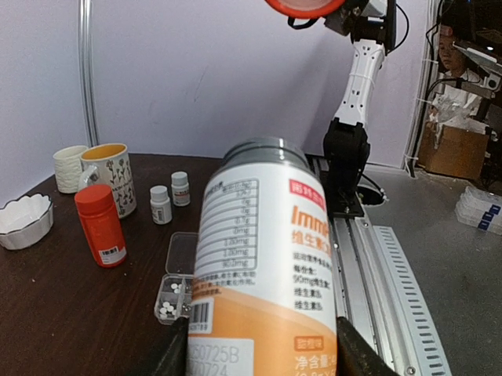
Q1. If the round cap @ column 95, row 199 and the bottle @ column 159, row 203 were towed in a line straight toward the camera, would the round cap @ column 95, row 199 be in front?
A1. yes

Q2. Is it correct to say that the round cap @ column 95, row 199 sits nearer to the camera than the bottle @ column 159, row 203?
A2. yes

